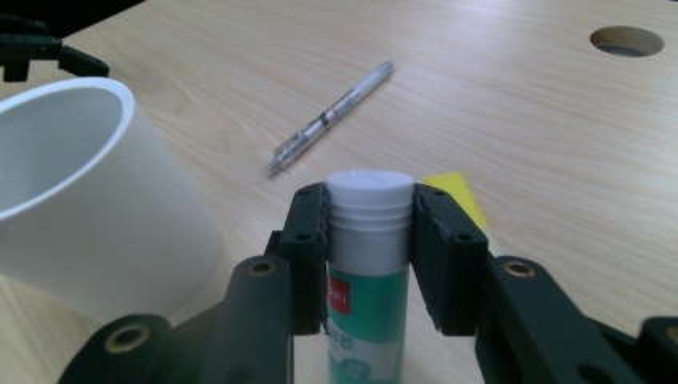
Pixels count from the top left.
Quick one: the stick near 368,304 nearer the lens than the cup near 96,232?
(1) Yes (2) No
1
